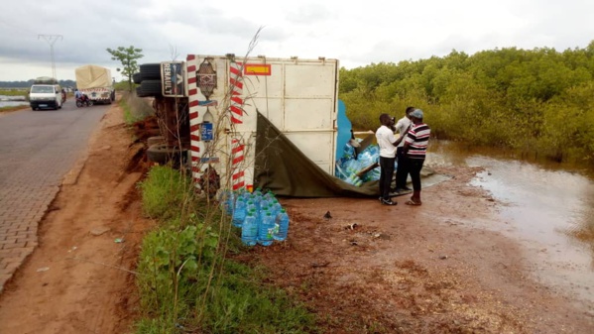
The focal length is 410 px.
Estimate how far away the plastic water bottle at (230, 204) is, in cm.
606.2
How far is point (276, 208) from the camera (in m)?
6.012
